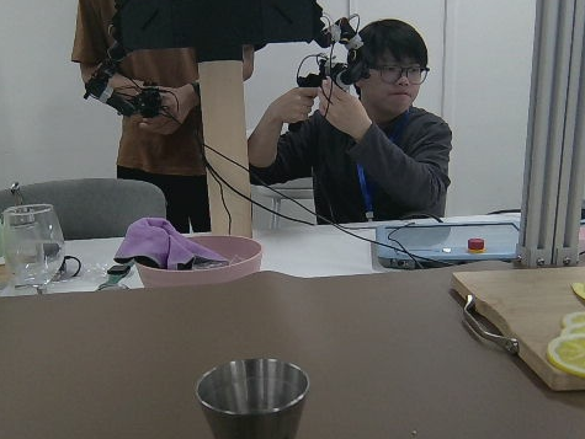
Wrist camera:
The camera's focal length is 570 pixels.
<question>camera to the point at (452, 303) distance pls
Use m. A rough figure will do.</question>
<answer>around 0.62 metres</answer>
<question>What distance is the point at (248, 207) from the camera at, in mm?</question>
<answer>around 1300 millimetres</answer>
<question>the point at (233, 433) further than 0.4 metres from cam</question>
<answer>no</answer>
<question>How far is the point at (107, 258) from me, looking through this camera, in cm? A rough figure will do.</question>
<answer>around 120 centimetres</answer>
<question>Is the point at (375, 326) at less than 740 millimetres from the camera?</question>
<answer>yes</answer>
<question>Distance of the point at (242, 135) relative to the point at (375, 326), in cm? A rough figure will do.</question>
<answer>around 79 centimetres</answer>
